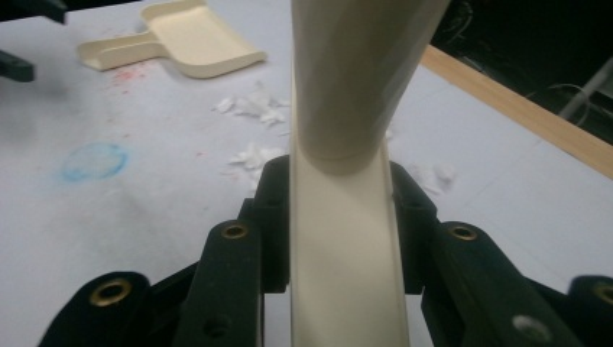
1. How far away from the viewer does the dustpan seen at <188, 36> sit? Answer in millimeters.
Somewhere near 411 mm.
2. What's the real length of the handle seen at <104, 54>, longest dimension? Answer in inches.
Roughly 3.5 in at its longest.
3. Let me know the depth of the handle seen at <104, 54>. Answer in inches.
It's roughly 13.3 in from the lens.
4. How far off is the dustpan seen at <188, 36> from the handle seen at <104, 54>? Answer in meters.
About 0.110 m.
